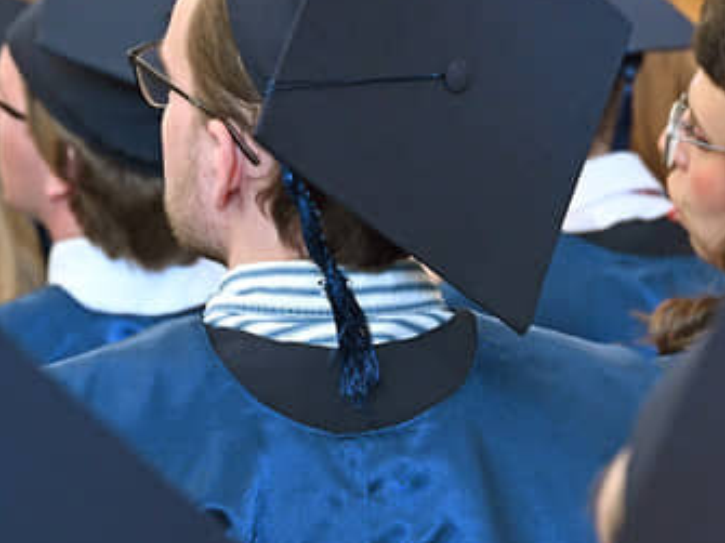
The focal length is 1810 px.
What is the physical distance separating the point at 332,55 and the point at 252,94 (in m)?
0.09

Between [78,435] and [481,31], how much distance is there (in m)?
0.81

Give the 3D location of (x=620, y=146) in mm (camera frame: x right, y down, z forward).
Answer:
(421, -205, 2942)

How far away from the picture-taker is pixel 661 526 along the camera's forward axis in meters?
0.95

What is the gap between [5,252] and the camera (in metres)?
2.90

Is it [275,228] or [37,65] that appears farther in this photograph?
[37,65]

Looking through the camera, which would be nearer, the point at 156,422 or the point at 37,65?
the point at 156,422

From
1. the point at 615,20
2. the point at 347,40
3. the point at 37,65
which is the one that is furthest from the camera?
the point at 37,65

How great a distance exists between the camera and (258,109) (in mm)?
1630

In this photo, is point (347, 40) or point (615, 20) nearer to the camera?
point (347, 40)

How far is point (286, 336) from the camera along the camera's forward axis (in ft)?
5.40

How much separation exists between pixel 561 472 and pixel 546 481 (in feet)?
0.06

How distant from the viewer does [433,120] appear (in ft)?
5.60

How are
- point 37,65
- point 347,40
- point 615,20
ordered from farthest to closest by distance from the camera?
point 37,65, point 615,20, point 347,40

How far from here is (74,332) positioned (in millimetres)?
2441

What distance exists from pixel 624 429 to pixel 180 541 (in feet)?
2.37

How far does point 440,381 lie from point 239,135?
29 centimetres

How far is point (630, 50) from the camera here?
2.73 metres

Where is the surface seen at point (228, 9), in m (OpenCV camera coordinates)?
(-0.12, -0.24, 1.65)

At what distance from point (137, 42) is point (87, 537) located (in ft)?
4.31

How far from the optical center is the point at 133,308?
2.43m

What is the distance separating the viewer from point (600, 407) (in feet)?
5.70

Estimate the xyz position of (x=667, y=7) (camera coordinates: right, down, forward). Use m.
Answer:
(0.47, -0.41, 2.78)
